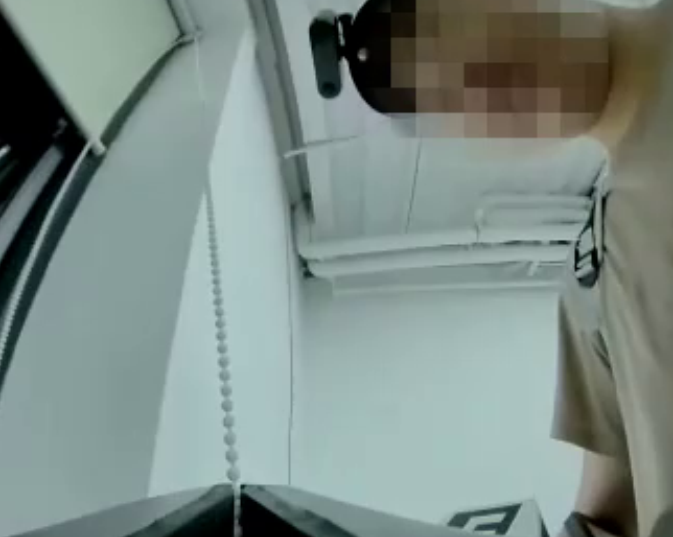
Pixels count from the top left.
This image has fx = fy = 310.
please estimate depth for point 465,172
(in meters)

Point 465,172 appears at a camera distance of 1.94 metres.

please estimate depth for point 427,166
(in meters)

Point 427,166 appears at a camera distance of 1.89 metres.

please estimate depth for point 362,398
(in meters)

Point 362,398 appears at a camera distance of 1.70 metres.

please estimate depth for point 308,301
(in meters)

Point 308,301 appears at a camera distance of 2.09 metres.

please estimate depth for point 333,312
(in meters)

Point 333,312 appears at a camera distance of 2.05 metres.

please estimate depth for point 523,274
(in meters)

Point 523,274 appears at a camera distance of 2.22 metres.

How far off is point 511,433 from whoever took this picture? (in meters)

As far as I can tell, point 511,433 is 1.62 metres from the camera.

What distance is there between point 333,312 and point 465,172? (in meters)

The segment joining point 333,312 and point 465,172 has a length of 1.15 metres.

